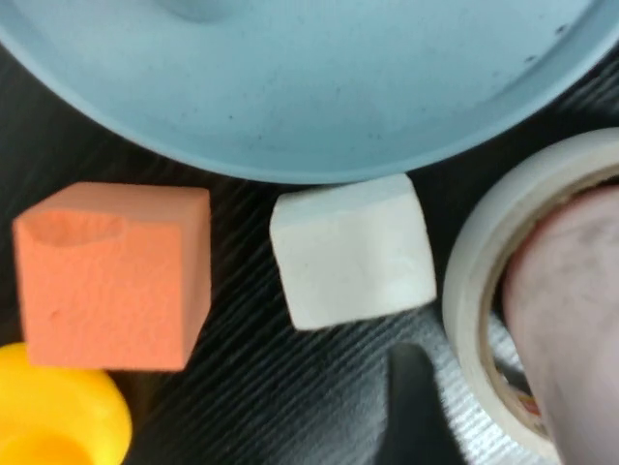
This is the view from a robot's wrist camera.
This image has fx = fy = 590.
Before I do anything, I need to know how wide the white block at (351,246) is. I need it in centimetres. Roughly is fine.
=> 3 cm
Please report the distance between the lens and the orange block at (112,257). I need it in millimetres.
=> 128 mm
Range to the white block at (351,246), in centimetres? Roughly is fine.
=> 14 cm
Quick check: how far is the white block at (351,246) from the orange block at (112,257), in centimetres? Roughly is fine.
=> 5 cm
